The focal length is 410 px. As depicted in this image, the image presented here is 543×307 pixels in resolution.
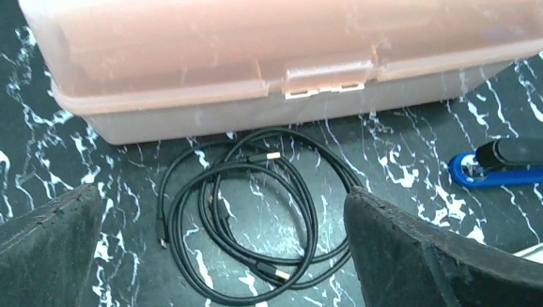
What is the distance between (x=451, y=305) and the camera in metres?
0.084

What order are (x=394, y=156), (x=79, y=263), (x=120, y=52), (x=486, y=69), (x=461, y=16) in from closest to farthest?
1. (x=79, y=263)
2. (x=120, y=52)
3. (x=461, y=16)
4. (x=486, y=69)
5. (x=394, y=156)

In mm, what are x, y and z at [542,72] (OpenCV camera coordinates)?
(317, -95, 507)

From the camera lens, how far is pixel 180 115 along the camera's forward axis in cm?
34.6

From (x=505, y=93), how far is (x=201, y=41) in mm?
384

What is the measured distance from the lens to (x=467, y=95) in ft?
1.587

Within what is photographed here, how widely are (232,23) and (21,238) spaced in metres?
0.204

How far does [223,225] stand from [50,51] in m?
0.216

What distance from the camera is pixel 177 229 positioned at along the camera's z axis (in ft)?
1.219

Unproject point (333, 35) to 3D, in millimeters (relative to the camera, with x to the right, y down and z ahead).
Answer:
(43, -84, 291)

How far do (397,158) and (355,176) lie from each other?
58 mm

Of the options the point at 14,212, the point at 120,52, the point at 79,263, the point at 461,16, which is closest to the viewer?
the point at 79,263

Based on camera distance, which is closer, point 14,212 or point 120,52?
point 120,52

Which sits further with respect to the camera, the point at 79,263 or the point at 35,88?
the point at 35,88

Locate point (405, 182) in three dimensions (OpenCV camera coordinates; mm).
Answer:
(135, 30, 432)

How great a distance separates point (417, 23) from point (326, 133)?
164 mm

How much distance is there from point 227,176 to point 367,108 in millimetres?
161

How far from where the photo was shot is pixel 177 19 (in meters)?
0.247

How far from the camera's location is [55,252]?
4.14 inches

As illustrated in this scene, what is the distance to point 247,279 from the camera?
1.232ft

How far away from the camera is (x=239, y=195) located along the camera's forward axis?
40.4 cm

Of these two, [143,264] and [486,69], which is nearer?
[143,264]

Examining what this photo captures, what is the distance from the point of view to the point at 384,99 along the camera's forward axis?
0.414 metres
